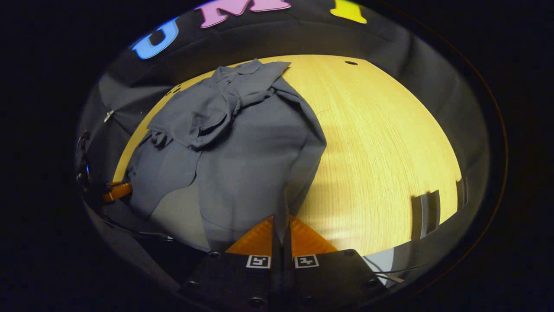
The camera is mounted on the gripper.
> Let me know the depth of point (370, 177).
approx. 15.6 cm
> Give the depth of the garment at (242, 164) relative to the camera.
approx. 19.0 cm
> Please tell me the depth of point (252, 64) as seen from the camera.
approx. 40.9 cm
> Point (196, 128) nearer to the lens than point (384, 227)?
no
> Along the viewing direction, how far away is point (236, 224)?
approx. 14.4 cm
